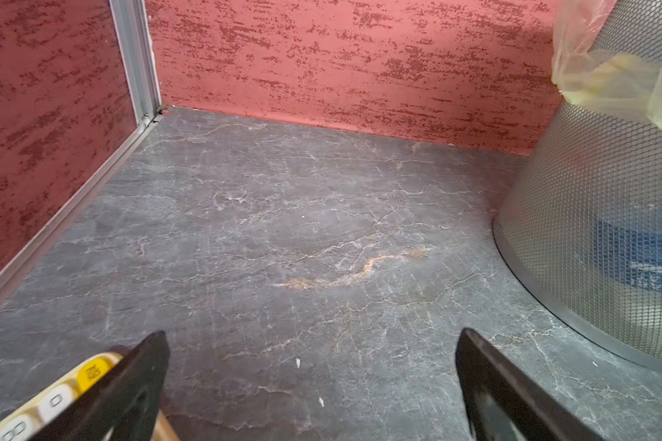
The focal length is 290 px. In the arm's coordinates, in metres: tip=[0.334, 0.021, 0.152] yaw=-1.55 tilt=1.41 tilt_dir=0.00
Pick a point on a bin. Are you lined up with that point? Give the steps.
Bin: pixel (618, 214)
Spot straight below the gripper: below the image
Offset right in the image ≈ 0.256 m
Offset up in the image ≈ 0.126 m
Image right, in the arm's axes = (cos(yaw), sin(yaw)) = (cos(-1.55), sin(-1.55)) = (0.021, -1.000)
Image up, in the arm's axes = (-sin(yaw), cos(yaw)) = (1.000, 0.021)
Move = offset right × image right + offset up × image up = 0.256 × (0.021, -1.000) + 0.126 × (1.000, 0.021) = (0.131, -0.253) m
Target = tip + move = (0.334, 0.021) + (0.131, -0.253) = (0.465, -0.232) m
Distance to move = √(0.131² + (-0.253)²) = 0.285 m
Lined up (within 0.02 m)? 0.285 ≥ 0.02, so no
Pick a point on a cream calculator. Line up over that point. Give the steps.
Cream calculator: pixel (52, 398)
Spot straight below the gripper: below the image
Offset right in the image ≈ -0.134 m
Offset up in the image ≈ 0.023 m
Image right, in the arm's axes = (cos(yaw), sin(yaw)) = (cos(-1.55), sin(-1.55)) = (0.021, -1.000)
Image up, in the arm's axes = (-sin(yaw), cos(yaw)) = (1.000, 0.021)
Move = offset right × image right + offset up × image up = -0.134 × (0.021, -1.000) + 0.023 × (1.000, 0.021) = (0.020, 0.134) m
Target = tip + move = (0.334, 0.021) + (0.020, 0.134) = (0.354, 0.155) m
Distance to move = √(0.020² + 0.134²) = 0.135 m
Already lined up (within 0.02 m)? 0.135 ≥ 0.02, so no
